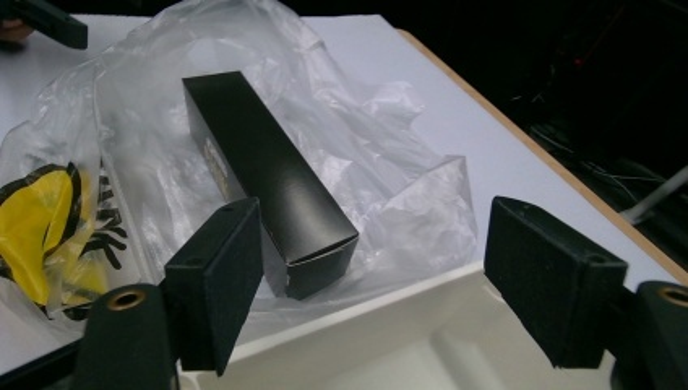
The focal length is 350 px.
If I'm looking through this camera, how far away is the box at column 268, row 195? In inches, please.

8.4

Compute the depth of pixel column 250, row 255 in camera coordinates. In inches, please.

3.4

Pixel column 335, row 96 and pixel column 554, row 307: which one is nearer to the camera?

pixel column 554, row 307

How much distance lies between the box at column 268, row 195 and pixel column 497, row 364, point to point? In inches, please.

7.0

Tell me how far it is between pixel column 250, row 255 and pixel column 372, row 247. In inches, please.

6.3

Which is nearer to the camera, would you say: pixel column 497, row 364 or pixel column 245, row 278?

pixel column 245, row 278

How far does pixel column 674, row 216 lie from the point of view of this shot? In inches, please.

64.0

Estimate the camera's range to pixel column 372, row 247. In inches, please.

9.4

